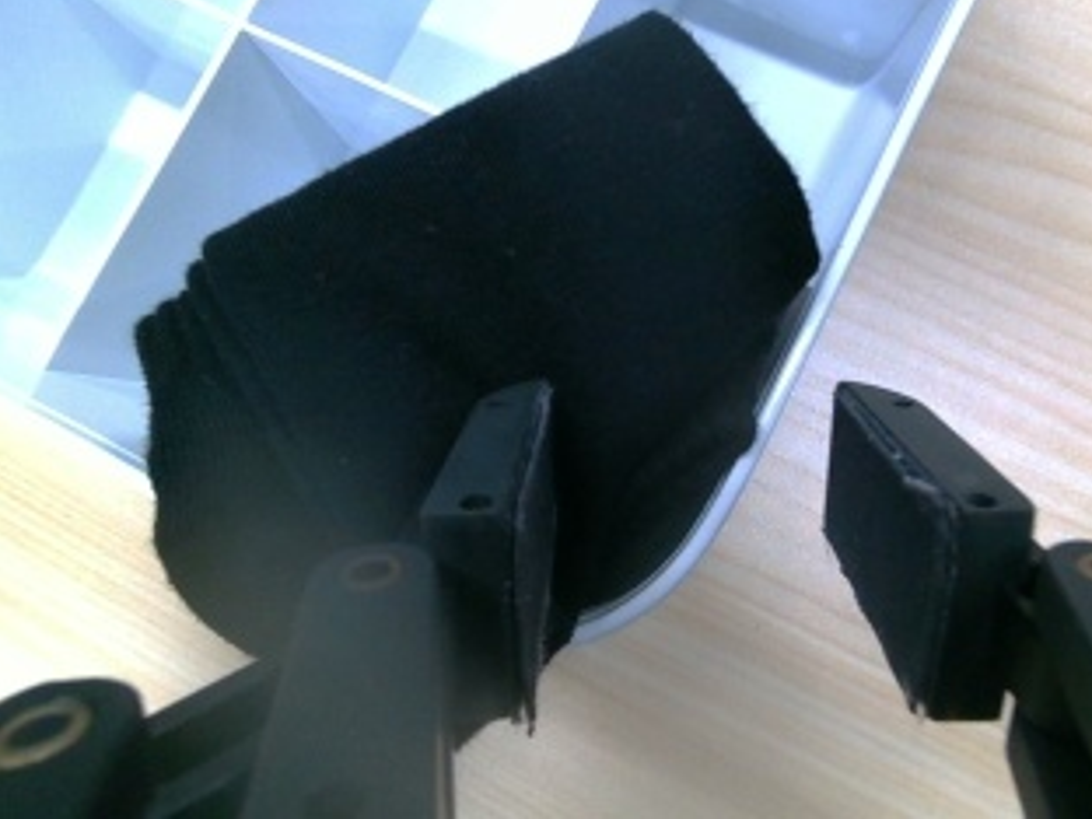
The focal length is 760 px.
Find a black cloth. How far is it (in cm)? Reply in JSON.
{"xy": [568, 243], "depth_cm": 12.1}
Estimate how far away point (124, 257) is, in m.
0.15
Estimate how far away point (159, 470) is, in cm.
11.5
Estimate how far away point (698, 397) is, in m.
0.12
